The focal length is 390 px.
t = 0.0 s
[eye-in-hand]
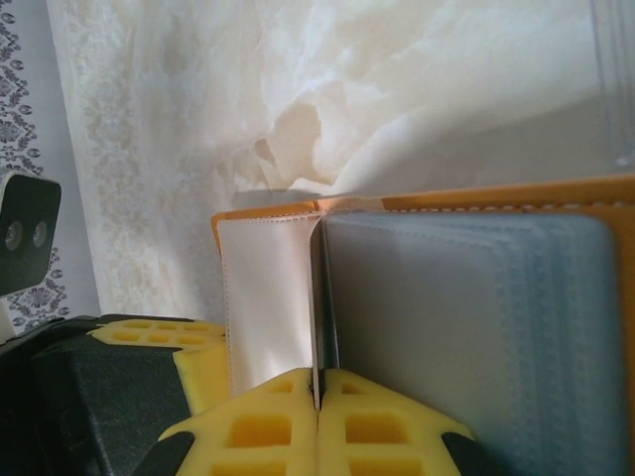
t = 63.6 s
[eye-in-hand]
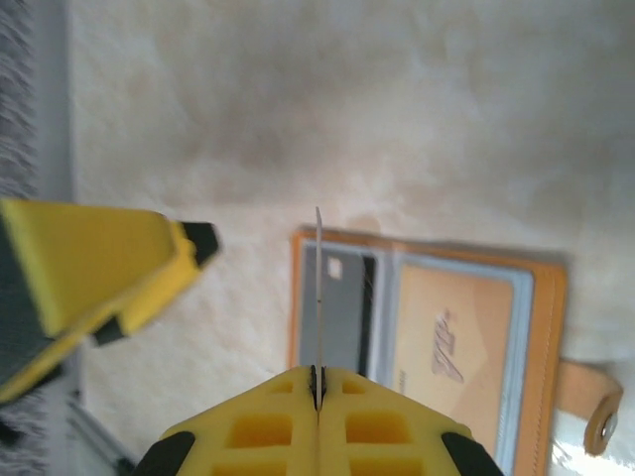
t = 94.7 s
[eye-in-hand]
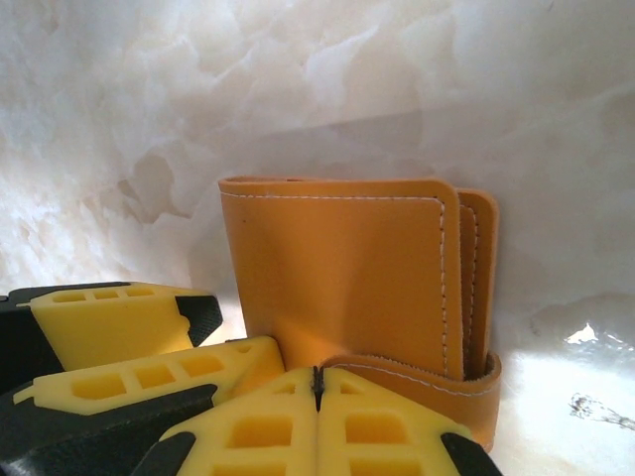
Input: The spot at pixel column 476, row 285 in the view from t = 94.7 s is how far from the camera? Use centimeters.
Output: The camera is 8.8 centimeters from the spot at pixel column 476, row 285 in the view from t = 94.7 s.
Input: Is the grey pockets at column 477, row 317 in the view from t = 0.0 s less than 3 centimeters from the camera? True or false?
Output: false
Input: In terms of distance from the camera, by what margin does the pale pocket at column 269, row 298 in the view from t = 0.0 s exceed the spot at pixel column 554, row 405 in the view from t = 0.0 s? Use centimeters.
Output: 7.3 centimeters behind.
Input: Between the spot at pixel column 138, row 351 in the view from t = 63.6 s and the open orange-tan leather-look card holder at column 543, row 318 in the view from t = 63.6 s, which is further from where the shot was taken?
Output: Looks like the spot at pixel column 138, row 351 in the view from t = 63.6 s.
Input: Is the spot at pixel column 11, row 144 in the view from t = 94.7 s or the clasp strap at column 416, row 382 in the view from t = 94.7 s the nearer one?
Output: the clasp strap at column 416, row 382 in the view from t = 94.7 s
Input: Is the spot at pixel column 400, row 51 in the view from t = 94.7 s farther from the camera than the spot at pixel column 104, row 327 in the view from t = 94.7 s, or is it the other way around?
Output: That would be the spot at pixel column 104, row 327 in the view from t = 94.7 s.
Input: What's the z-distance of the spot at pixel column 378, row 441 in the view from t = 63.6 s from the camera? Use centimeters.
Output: 7.2 centimeters or so.
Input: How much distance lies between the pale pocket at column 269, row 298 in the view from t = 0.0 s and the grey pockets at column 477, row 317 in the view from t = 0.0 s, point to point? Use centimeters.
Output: approx 7.9 centimeters
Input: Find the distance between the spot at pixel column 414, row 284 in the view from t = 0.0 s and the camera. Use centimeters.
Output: Looks like 8.0 centimeters.
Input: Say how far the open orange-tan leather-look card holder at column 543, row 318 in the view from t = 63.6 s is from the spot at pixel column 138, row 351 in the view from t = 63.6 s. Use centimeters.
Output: That's roughly 43.1 centimeters.
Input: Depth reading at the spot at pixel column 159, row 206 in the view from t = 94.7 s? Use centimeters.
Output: It's 15.7 centimeters away.
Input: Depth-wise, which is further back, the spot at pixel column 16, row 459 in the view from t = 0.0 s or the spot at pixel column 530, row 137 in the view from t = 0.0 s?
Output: Looks like the spot at pixel column 16, row 459 in the view from t = 0.0 s.
